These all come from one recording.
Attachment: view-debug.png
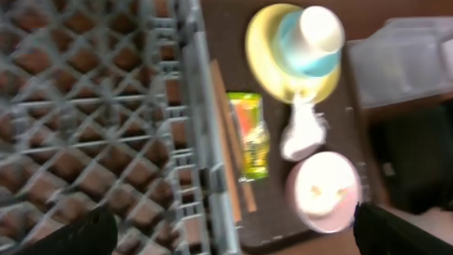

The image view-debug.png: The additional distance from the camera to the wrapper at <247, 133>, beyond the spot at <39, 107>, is 0.094 meters.
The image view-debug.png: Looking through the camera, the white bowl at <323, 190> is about 0.439 meters away.
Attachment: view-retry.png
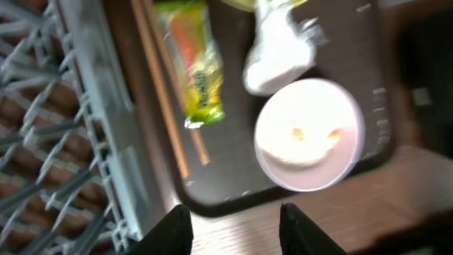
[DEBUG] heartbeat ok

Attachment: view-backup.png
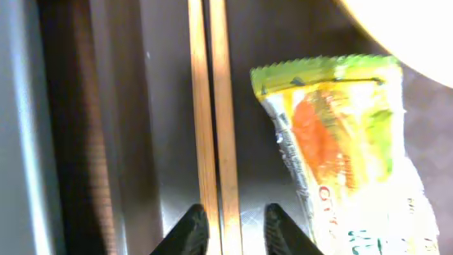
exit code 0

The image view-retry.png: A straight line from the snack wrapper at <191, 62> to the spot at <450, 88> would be 0.315 meters long.
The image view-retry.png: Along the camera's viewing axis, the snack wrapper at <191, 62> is 0.296 meters out.
